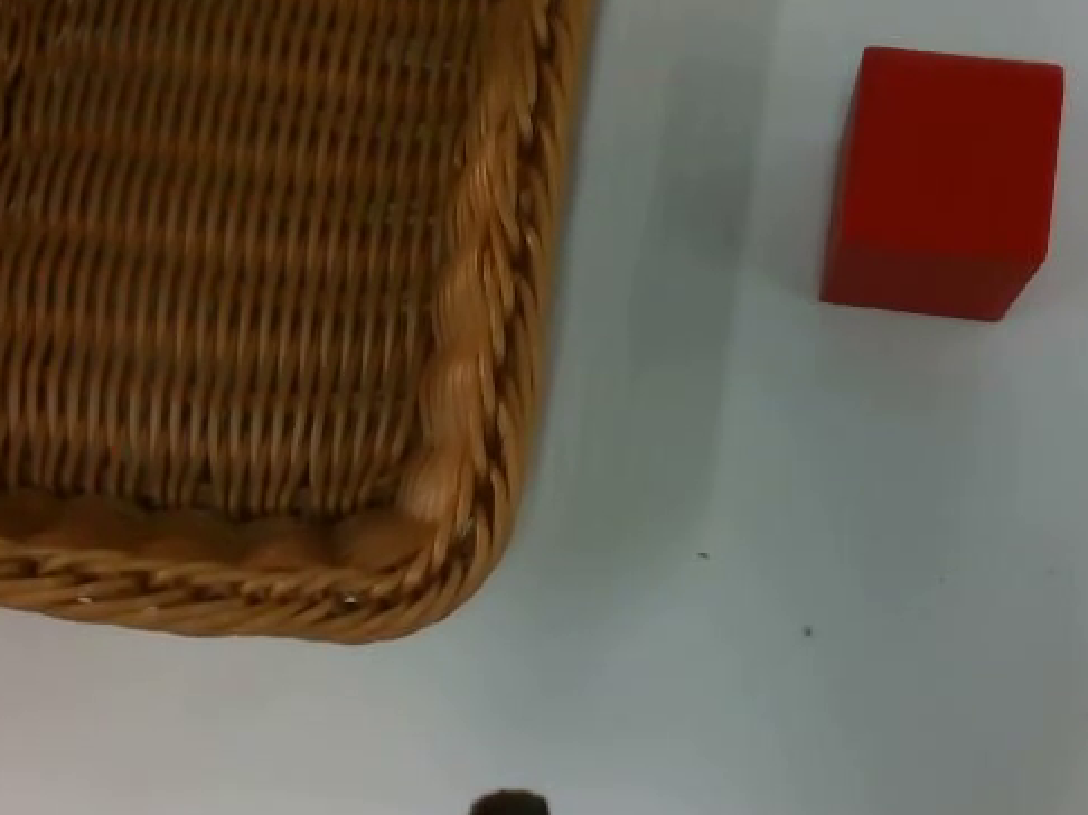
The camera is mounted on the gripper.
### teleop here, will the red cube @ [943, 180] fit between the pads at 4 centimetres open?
no

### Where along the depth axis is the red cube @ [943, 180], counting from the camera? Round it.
approximately 33 centimetres

